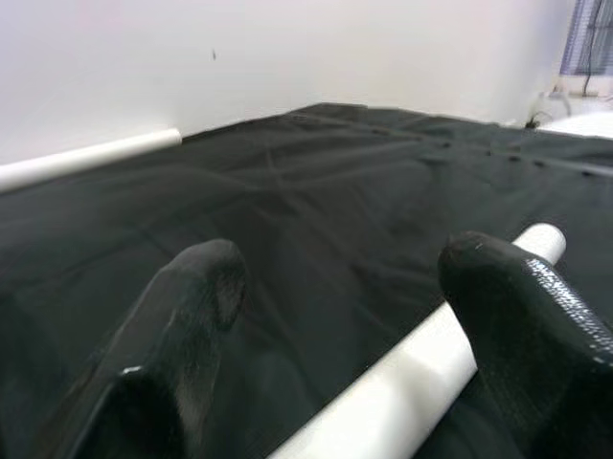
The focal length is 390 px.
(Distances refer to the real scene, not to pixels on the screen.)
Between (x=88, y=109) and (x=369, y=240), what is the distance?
38.8 cm

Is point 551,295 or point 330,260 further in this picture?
point 330,260

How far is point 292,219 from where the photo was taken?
0.303 meters

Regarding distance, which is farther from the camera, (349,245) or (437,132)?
(437,132)

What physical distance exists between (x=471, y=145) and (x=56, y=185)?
47.0 centimetres

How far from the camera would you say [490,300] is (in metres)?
0.076

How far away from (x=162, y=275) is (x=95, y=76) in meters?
0.478

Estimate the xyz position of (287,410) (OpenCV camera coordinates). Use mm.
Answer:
(-8, 70, 146)

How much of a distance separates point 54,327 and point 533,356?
0.737ft

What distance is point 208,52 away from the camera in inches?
21.02

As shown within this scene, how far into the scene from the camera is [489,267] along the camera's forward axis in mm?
76

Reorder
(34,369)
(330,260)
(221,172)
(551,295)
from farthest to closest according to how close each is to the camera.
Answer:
(221,172)
(330,260)
(34,369)
(551,295)

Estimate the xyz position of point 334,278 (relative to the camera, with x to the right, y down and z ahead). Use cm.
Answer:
(1.5, 3.1, 22.8)

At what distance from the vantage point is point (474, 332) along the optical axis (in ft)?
0.274

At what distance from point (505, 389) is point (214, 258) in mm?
63

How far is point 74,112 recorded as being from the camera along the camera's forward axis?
45.2cm

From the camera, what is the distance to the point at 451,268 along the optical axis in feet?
0.302

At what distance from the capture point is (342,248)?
259 millimetres

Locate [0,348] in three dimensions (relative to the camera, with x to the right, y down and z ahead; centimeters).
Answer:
(-15.4, 6.2, 19.3)

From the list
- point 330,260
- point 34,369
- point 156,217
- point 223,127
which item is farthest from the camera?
point 223,127

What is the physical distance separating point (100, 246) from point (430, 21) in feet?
2.678

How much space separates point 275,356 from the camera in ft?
0.573

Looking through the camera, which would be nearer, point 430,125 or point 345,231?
point 345,231
